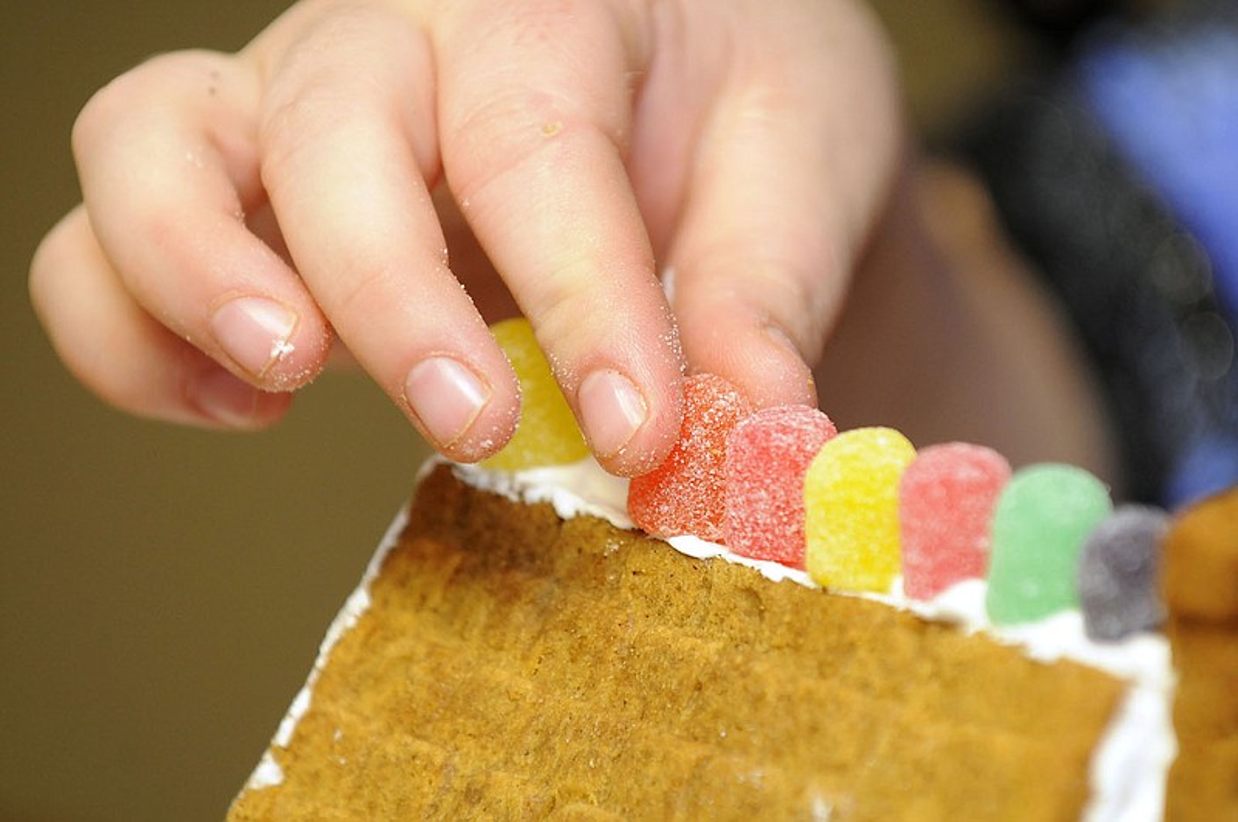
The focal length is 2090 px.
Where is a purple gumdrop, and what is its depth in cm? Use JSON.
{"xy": [1122, 573], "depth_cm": 22.8}
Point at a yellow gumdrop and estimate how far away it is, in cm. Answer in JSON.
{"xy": [856, 510], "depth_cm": 25.6}
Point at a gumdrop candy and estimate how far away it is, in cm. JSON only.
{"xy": [692, 466], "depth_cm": 28.3}
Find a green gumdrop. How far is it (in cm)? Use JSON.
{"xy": [1042, 541], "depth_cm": 23.5}
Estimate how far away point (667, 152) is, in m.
0.39
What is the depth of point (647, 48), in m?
0.38
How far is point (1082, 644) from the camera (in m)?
0.23
